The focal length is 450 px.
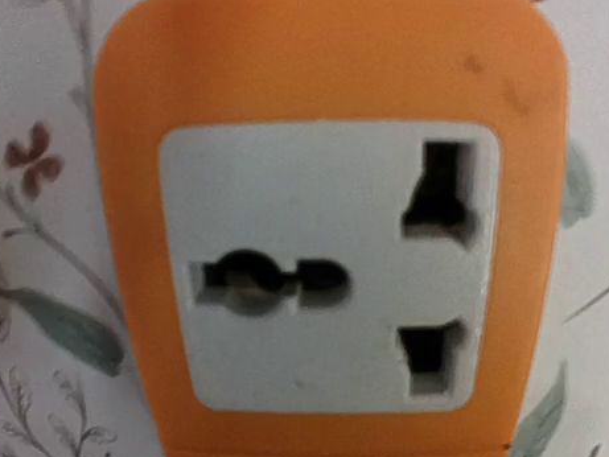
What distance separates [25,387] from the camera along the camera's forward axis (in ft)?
0.308

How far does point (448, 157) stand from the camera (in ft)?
0.145

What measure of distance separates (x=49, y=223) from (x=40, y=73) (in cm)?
2.9

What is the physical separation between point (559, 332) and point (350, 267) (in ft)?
0.205

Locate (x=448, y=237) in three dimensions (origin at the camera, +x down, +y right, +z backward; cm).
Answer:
(0.1, 1.5, -4.5)

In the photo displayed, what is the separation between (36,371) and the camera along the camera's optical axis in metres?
0.092

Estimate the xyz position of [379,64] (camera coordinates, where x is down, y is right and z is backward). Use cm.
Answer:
(-1.6, 0.7, -4.0)

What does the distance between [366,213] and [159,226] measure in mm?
22

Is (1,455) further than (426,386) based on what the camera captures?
Yes

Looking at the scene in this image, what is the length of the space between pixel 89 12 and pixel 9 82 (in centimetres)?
2.2

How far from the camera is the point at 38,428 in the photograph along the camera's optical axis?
98 millimetres

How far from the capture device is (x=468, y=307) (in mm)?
46

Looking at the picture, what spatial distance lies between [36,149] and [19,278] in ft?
0.095

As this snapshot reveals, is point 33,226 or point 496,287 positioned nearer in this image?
point 496,287

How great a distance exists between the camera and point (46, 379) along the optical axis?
0.304 ft

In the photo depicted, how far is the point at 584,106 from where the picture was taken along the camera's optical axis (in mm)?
69

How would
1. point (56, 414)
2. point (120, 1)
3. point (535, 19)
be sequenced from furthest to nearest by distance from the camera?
point (56, 414) → point (120, 1) → point (535, 19)

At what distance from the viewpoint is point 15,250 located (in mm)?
83

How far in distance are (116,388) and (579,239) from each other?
10.3cm

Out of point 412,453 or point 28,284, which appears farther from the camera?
point 28,284

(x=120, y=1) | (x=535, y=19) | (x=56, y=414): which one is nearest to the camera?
(x=535, y=19)

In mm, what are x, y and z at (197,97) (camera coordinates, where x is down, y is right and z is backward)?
(-13, -11, -42)

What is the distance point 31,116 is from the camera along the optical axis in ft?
0.245
